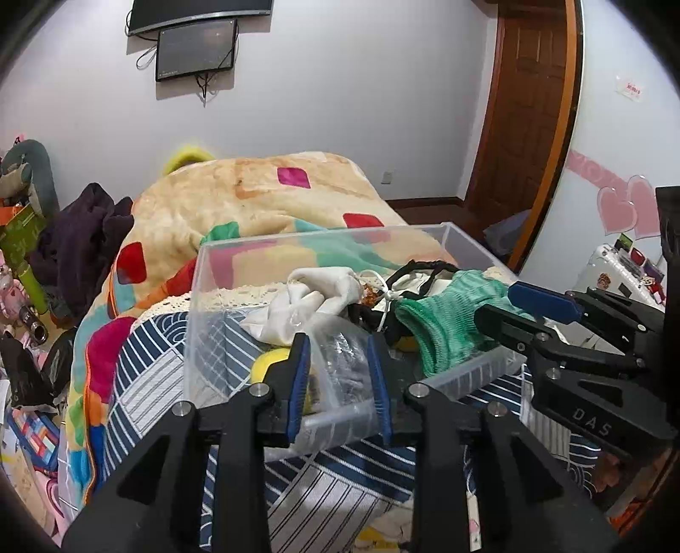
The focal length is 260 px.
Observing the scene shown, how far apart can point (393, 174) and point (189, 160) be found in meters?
1.336

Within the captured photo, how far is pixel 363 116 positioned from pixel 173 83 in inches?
43.40

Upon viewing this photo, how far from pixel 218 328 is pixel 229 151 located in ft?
4.298

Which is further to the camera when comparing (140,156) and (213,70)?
(140,156)

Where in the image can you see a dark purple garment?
(80, 243)

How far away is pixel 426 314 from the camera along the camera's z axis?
150 millimetres

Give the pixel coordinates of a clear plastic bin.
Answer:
[212,298]

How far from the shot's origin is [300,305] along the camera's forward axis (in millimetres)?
171

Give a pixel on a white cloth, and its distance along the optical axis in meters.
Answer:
(315,298), 0.176 meters

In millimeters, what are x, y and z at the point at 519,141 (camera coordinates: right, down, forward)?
(1326, -990, 1408)

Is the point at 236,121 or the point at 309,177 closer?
the point at 309,177

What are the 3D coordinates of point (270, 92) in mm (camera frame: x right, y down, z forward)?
(-358, -939, 1074)

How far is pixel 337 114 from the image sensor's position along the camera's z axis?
130.6 cm

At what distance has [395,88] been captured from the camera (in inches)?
51.81

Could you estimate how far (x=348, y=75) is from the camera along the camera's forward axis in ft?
3.813

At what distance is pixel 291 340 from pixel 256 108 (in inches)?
53.57

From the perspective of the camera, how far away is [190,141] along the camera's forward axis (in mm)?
1043

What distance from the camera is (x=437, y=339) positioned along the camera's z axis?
0.141 meters

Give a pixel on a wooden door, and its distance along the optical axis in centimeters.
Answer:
[522, 106], 125.8 centimeters

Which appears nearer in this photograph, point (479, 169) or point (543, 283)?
point (543, 283)

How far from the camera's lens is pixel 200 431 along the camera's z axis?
62mm
